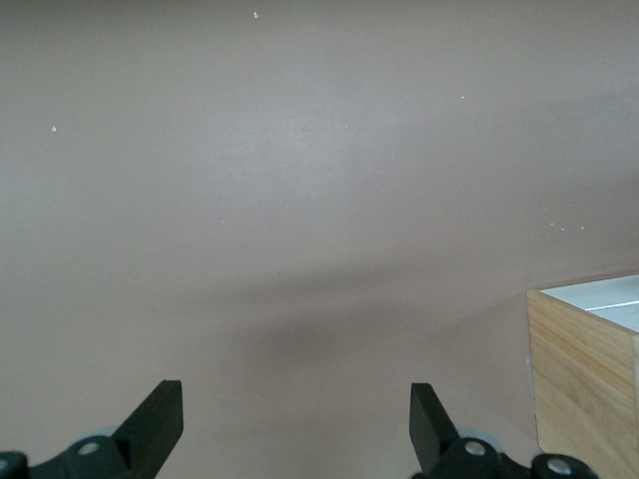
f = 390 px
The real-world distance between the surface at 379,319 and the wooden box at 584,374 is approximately 0.267m.
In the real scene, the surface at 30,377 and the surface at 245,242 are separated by 0.393m, point to point.
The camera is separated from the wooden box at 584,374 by 0.478m.
